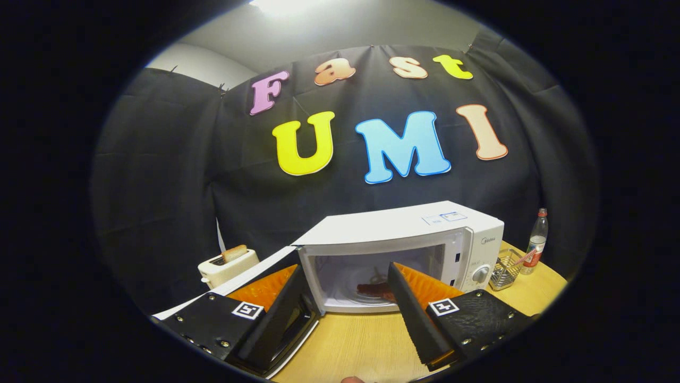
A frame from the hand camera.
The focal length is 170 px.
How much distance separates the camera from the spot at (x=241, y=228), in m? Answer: 0.756 metres.
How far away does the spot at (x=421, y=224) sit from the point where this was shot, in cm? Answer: 28.5 centimetres.
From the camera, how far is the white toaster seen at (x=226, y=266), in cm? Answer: 35.9 centimetres.
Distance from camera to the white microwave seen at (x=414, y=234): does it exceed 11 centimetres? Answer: Yes.
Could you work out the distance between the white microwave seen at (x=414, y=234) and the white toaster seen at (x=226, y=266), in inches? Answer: 18.5 inches.
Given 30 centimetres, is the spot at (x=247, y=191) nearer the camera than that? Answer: No.
